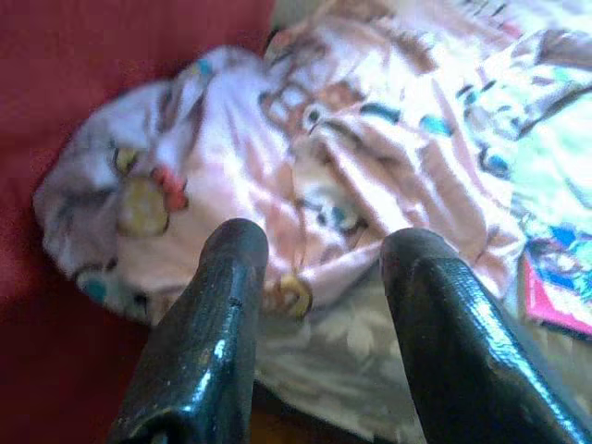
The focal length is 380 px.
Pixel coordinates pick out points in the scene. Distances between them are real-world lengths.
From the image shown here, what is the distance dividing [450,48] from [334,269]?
2.083ft

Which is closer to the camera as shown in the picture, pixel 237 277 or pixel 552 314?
pixel 237 277

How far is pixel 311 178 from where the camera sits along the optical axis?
44.0 cm

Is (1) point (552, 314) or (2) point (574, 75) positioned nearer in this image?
(1) point (552, 314)

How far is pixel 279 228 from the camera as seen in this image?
402mm

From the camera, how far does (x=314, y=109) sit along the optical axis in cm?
58.9

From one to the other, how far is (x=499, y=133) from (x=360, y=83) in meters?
0.233

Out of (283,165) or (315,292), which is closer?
(315,292)

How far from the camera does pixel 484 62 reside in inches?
25.47

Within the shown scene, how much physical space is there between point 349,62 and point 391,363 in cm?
53.5

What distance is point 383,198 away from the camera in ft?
1.375

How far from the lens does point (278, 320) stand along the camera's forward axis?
0.416 m

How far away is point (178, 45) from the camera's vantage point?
0.533 m

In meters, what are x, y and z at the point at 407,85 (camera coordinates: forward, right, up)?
(0.594, 0.177, 0.221)

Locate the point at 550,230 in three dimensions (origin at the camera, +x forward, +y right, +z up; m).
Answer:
(0.456, 0.313, -0.009)

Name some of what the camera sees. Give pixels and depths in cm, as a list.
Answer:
- hanging blanket [277,158]: 48.0 cm

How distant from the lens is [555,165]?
55.6 cm

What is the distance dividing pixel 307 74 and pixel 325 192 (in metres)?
0.339
